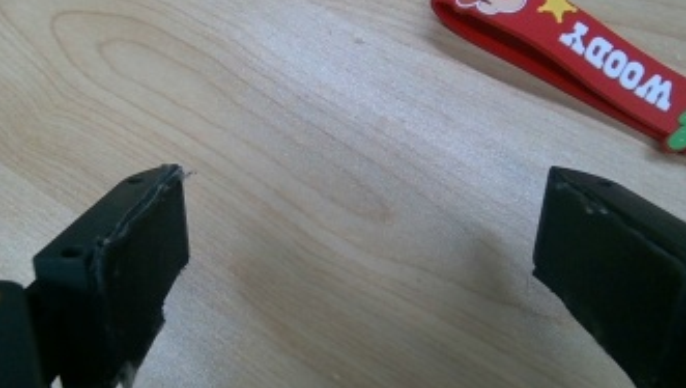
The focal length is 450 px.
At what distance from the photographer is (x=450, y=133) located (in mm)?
124

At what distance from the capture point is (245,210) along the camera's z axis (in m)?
0.121

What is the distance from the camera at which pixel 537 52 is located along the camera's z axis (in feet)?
0.409

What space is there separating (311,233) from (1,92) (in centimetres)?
10.9

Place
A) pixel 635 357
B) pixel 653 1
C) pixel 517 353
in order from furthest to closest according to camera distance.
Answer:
pixel 653 1, pixel 517 353, pixel 635 357

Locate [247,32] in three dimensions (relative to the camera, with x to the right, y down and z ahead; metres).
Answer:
(-0.029, -0.050, 0.135)

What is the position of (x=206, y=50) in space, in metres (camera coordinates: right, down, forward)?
(-0.042, -0.044, 0.134)

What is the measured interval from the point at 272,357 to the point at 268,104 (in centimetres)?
6.8

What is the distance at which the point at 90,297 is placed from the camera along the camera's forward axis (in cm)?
6.1

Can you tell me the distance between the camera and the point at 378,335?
0.111 m

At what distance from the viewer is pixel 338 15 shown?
135 millimetres

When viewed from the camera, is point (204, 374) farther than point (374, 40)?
No

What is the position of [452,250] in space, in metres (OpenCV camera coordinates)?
(0.028, 0.014, 0.116)

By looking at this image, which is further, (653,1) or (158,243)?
(653,1)

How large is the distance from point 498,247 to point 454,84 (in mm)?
47

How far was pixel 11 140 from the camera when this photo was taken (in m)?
0.130

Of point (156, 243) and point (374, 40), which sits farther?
point (374, 40)

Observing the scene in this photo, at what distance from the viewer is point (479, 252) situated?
115 millimetres

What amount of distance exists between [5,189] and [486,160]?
0.136m

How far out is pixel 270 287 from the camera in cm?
11.5

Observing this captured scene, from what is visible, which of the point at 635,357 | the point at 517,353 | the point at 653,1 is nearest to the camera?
the point at 635,357

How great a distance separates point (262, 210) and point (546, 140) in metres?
0.078
